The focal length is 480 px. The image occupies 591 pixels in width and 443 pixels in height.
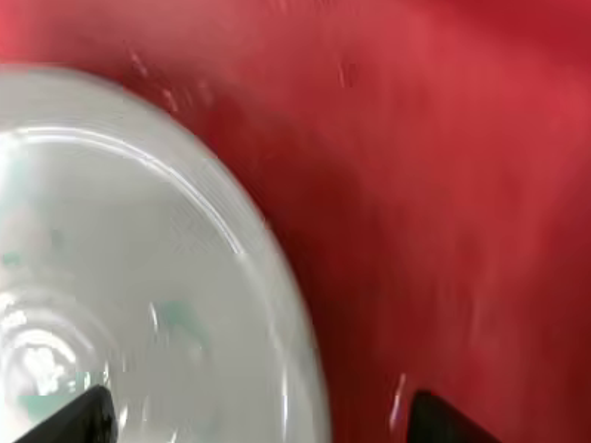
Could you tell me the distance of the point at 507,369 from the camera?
0.118 m

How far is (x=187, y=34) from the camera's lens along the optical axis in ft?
0.450

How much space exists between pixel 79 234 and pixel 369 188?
0.277 ft

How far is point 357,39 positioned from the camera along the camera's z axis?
127mm

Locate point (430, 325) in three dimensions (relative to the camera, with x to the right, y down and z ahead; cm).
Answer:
(3.3, 2.6, 12.2)

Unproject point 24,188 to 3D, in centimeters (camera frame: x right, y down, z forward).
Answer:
(-8.3, -1.0, 14.1)

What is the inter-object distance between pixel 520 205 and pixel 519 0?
0.047 meters

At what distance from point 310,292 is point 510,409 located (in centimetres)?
5.5

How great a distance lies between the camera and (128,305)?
0.135 m

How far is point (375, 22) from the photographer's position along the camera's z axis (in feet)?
0.416

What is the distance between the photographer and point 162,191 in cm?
13.3

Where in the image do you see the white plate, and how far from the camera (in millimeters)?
[12,279], 141 millimeters

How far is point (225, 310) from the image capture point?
130 millimetres

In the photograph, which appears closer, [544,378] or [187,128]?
[544,378]

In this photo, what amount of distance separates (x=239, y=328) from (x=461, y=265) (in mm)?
59

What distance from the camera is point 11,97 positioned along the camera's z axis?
0.461 ft
